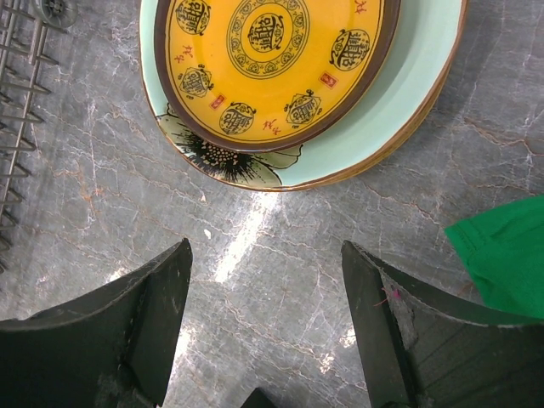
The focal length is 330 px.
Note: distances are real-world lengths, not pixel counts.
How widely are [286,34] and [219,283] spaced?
0.585 feet

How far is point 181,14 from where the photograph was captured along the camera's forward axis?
8.56 inches

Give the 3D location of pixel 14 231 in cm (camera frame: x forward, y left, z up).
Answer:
(35.5, 27.7, -2.9)

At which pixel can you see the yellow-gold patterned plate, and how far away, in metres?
(272, 51), 0.200 metres

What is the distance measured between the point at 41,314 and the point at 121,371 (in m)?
0.023

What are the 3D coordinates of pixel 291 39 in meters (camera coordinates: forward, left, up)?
(0.195, -0.012, 0.097)

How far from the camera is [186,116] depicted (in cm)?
21.1

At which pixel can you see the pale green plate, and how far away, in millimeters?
[408, 93], 164 millimeters

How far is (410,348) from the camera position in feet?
0.260

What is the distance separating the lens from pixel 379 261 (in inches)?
4.65

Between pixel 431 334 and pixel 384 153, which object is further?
pixel 384 153

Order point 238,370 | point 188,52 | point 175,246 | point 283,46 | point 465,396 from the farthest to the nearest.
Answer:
point 238,370
point 188,52
point 283,46
point 175,246
point 465,396

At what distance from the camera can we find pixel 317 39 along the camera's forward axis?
0.189 metres

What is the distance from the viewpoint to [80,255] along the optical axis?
316 millimetres

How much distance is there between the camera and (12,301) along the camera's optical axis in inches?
14.35

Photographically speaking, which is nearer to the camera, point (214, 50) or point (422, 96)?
point (422, 96)

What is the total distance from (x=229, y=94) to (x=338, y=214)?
0.104 m

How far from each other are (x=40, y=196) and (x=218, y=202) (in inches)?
8.33

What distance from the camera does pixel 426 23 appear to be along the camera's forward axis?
16.0cm
